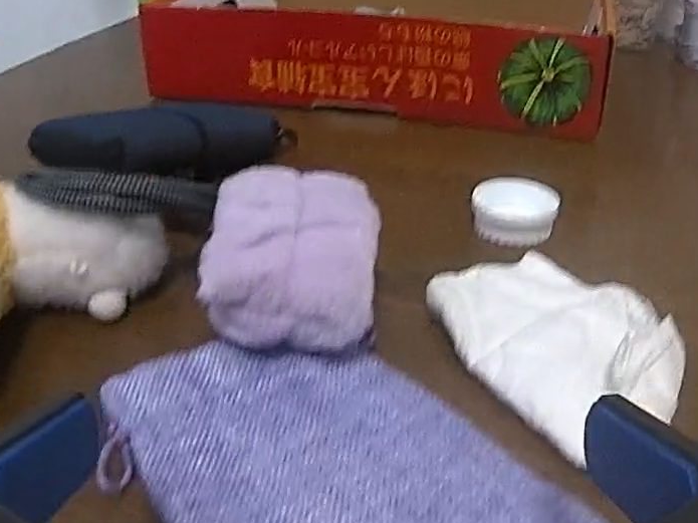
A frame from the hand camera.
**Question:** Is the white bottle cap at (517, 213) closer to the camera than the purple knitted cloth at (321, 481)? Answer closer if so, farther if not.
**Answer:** Farther.

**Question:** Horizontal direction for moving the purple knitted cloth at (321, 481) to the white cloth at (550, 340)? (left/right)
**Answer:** Right.

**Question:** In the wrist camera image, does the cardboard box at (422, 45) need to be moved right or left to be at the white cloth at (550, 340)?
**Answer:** Right.

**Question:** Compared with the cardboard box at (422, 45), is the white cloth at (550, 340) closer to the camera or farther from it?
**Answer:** Closer.

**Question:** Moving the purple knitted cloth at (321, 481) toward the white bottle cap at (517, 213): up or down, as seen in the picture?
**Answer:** Up.

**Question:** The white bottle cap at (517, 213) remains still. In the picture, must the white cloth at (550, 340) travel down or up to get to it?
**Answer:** Up.

